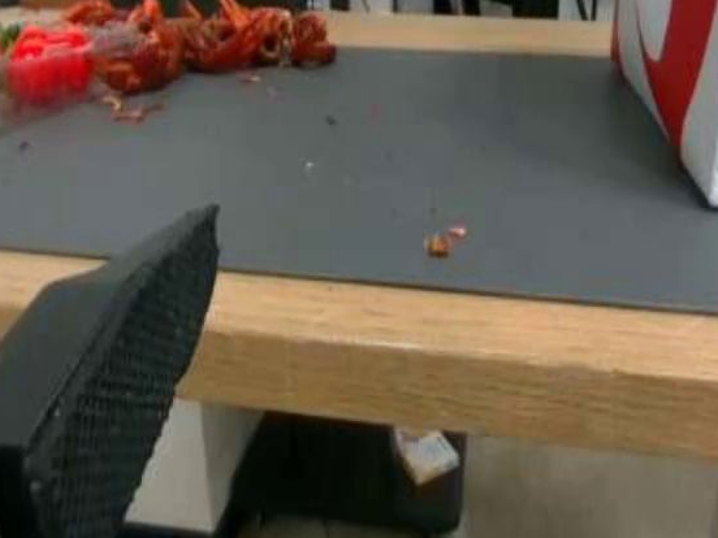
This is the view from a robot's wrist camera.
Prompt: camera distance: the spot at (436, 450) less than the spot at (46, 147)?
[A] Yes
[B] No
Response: B

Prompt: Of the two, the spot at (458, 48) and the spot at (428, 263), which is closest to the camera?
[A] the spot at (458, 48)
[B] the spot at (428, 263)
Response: B

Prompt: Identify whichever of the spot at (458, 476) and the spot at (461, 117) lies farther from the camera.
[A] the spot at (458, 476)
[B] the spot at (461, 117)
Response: A

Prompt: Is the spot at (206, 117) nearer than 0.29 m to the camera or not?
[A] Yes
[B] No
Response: B

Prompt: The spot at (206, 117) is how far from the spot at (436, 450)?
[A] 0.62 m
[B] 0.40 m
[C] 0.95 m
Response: C

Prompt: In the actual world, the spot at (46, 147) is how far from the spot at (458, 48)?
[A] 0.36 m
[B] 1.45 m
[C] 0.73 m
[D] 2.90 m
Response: A

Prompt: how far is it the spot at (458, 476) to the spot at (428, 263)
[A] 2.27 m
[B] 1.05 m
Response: B

